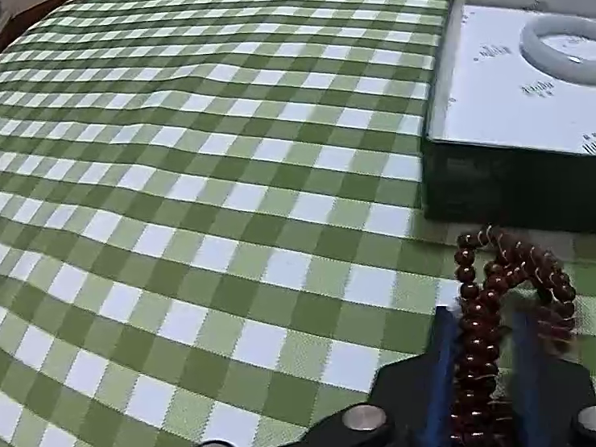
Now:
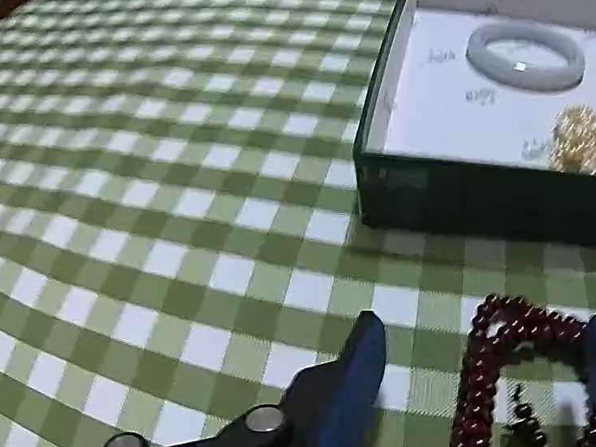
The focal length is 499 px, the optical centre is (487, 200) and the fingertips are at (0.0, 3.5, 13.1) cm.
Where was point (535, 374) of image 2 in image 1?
out of view
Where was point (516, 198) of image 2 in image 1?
[585, 188]
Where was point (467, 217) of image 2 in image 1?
[533, 209]
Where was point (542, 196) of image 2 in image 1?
out of view
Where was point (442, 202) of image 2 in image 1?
[510, 193]
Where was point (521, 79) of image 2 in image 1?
[577, 73]
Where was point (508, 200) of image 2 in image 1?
[577, 191]
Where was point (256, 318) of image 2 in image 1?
[314, 314]
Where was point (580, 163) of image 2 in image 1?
out of view
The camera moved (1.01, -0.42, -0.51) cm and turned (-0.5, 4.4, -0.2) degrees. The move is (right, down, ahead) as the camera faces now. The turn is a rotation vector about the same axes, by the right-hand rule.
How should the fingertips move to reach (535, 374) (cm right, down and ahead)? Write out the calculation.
Match in image 1: out of view, so can't triangulate
Depth ≈ 14.6 cm
Right of the camera ≈ 1.5 cm
Down from the camera ≈ 5.3 cm
Offset = (right, down, depth) - fingertips = (1.5, 5.3, 14.6) - (0.0, 3.5, 13.1) = (1.5, 1.8, 1.5) cm
Between the fingers? no
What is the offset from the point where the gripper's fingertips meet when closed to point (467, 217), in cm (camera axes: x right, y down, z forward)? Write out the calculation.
Match in image 1: (533, 209)
Lens distortion: small
With the camera's turn undone = (533, 209) rotated by (0.5, -4.4, 0.2) degrees = (495, 205)
Shift in x = 495 - 467 = 28 px
Pixels from centre = 495 - 487 = 8 px
Depth = (focal length · move right - pixels from centre · move ahead) / shift = (499 · 1.01 - 8 · (-0.51)) / 28 = (503.99 - (-4.08)) / 28 = 508.07 / 28 = 18.1 cm
Right of the camera = (x - centre x) · depth / focal length = (467 - 487) · 18.1 / 499 = -0.7 cm
Down from the camera = (y - centre y) · depth / focal length = (217 - 200) · 18.1 / 499 = 0.6 cm
Offset = (right, down, depth) - fingertips = (-0.7, 0.6, 18.1) - (0.0, 3.5, 13.1) = (-0.7, -2.9, 5.0) cm
Between the fingers? no
